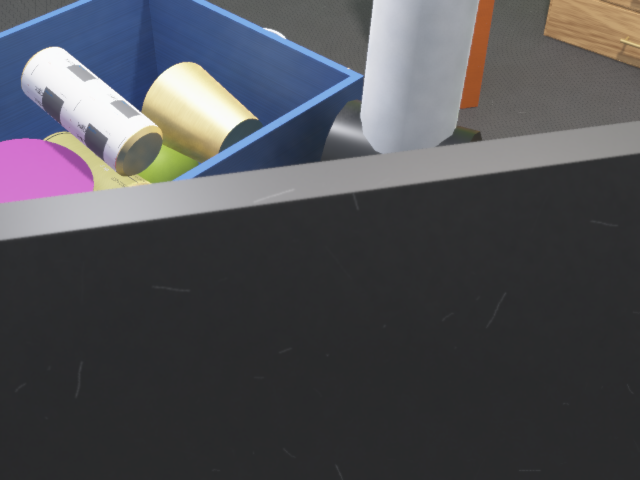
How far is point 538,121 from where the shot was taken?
2.39 metres

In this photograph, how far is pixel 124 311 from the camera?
0.33 m

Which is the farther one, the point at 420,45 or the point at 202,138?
the point at 202,138

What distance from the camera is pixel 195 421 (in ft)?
1.26

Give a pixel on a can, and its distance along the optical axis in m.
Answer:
(92, 111), 0.750 m

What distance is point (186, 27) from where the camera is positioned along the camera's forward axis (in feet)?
3.02

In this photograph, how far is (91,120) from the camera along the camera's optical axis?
2.456ft

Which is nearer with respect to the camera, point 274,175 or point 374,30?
point 274,175

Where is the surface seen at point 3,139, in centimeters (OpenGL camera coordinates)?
(-31.7, 10.1, -88.6)

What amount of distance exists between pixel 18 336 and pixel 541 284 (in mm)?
212

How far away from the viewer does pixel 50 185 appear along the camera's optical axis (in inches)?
29.40

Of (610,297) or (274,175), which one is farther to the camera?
(610,297)

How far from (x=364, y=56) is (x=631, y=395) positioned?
226.8cm

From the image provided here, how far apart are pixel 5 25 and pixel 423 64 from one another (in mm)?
2407

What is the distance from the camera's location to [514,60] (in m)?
2.63

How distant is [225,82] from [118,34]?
12.7 centimetres

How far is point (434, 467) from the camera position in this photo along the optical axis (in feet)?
1.48

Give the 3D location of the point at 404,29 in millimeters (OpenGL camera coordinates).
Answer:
(60, 150, -631)
